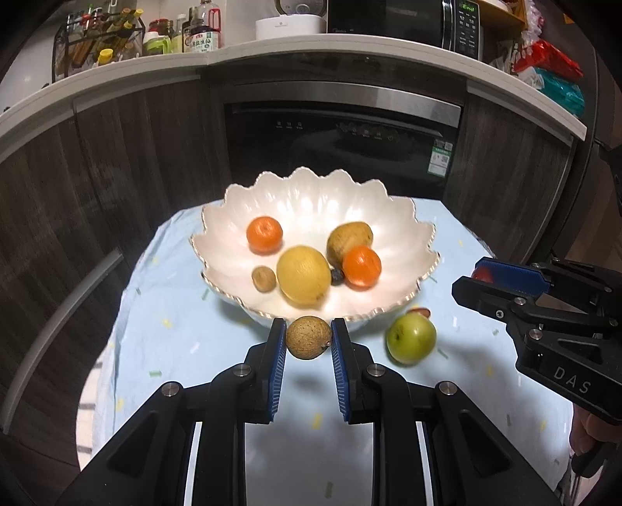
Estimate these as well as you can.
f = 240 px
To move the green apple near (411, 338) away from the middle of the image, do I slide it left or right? right
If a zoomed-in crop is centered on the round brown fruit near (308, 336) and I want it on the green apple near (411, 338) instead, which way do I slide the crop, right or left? right
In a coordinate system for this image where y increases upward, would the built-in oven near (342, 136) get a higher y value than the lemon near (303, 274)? yes
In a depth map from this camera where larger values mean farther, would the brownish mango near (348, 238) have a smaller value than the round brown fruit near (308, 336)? no
